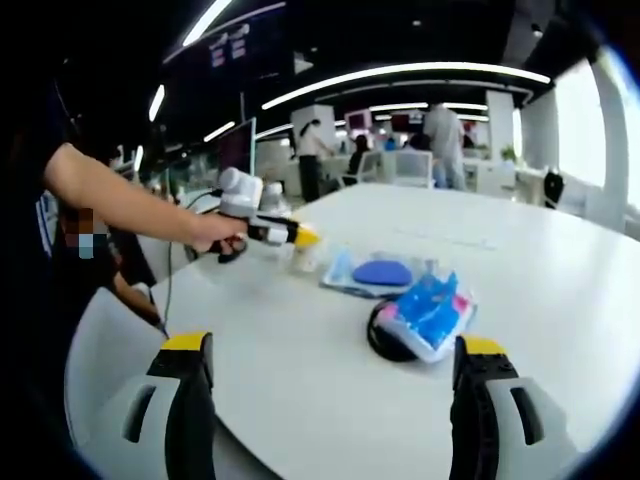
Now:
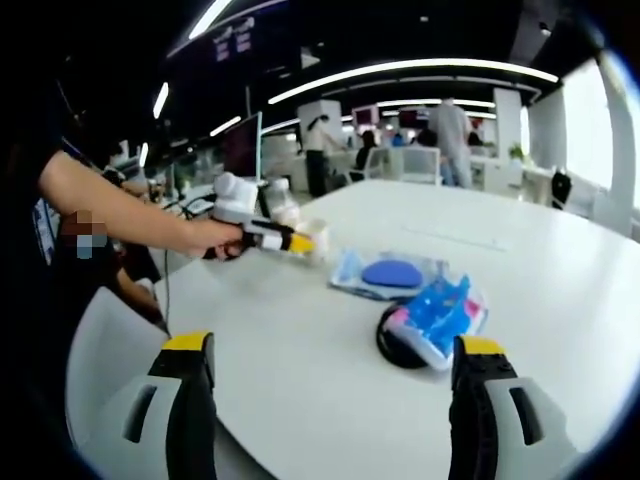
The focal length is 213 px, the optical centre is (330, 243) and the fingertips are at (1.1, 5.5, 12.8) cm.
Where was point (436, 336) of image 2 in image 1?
[424, 329]
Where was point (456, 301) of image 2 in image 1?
[444, 297]
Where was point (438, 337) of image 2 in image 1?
[426, 331]
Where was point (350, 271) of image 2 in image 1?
[342, 271]
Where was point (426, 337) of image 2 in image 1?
[415, 330]
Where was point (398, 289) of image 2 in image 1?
[388, 287]
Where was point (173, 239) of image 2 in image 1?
[179, 231]
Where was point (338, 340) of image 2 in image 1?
[331, 338]
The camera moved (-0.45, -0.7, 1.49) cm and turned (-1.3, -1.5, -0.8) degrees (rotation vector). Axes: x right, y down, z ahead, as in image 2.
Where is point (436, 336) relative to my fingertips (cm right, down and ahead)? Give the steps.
Match in image 1: (424, 329)
Lens distortion: too large to triangulate
Depth: about 21.0 cm
Right of the camera: about 12.4 cm
Down from the camera: about 10.8 cm
From the fingertips = (right, down, depth) - fingertips = (12.4, 10.8, 21.0) - (1.1, 5.5, 12.8) = (11.3, 5.3, 8.2) cm
Between the fingers? no
